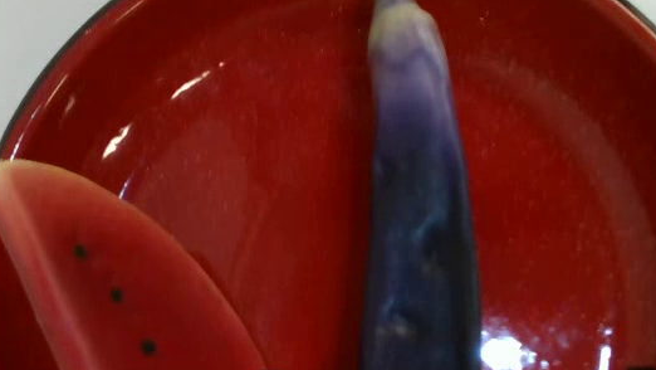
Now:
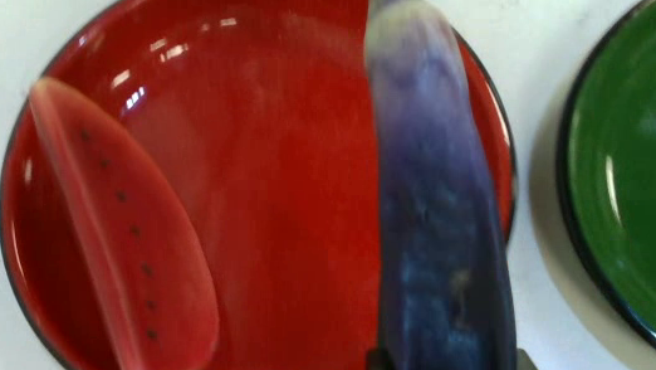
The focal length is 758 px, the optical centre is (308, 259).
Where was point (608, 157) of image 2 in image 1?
out of view
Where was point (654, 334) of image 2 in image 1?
out of view
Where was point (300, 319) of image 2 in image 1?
out of view
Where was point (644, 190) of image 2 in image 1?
out of view
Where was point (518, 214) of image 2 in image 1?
out of view
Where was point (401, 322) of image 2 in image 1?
moved
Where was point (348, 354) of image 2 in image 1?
out of view
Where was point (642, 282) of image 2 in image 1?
out of view
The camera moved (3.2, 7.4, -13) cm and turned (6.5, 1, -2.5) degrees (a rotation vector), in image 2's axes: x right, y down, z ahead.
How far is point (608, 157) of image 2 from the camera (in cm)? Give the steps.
Match in image 1: out of view, so can't triangulate
Depth ~ 36.5 cm
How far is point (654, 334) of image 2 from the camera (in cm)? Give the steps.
Match in image 1: out of view, so can't triangulate
Depth ~ 32.9 cm
